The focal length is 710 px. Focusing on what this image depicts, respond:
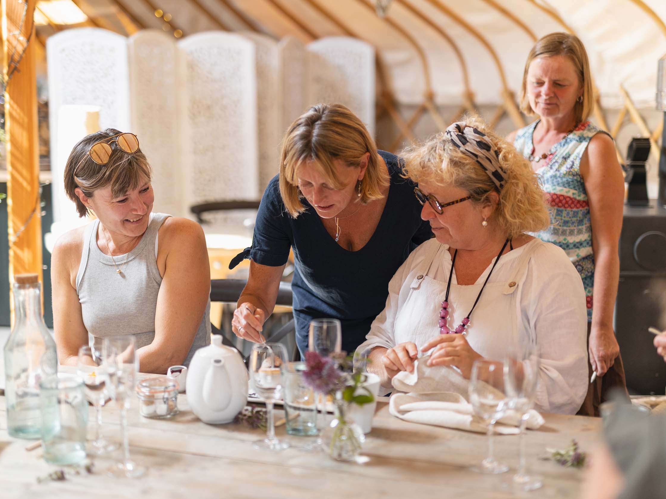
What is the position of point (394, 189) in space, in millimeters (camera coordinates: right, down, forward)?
(143, -139, 1650)

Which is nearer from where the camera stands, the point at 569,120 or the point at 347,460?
the point at 347,460

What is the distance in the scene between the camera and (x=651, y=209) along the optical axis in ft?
8.80

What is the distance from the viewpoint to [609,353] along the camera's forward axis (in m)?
1.83

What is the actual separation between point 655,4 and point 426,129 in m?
1.69

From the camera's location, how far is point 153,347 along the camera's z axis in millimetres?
1572

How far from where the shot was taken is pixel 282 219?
65.8 inches

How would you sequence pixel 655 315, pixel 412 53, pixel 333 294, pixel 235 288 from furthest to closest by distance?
pixel 412 53 → pixel 655 315 → pixel 235 288 → pixel 333 294

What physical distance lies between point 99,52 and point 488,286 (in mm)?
3303

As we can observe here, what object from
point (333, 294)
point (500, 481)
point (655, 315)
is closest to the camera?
point (500, 481)

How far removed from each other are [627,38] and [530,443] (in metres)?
3.29

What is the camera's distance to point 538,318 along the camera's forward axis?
1.32m

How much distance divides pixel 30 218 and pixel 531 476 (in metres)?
2.58

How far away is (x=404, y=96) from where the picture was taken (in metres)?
4.79

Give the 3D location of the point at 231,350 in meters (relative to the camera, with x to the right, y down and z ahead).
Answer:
(-0.17, 0.17, 1.20)

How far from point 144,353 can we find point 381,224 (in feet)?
1.99

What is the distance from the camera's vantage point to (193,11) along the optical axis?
15.7ft

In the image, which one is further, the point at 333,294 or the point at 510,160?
the point at 333,294

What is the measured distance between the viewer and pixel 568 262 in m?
1.37

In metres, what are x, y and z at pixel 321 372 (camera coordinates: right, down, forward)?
(-0.02, 0.17, 0.99)

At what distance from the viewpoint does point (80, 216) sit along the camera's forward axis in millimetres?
1717

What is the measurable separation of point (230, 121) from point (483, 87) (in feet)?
5.37

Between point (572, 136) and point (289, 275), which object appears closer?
point (572, 136)
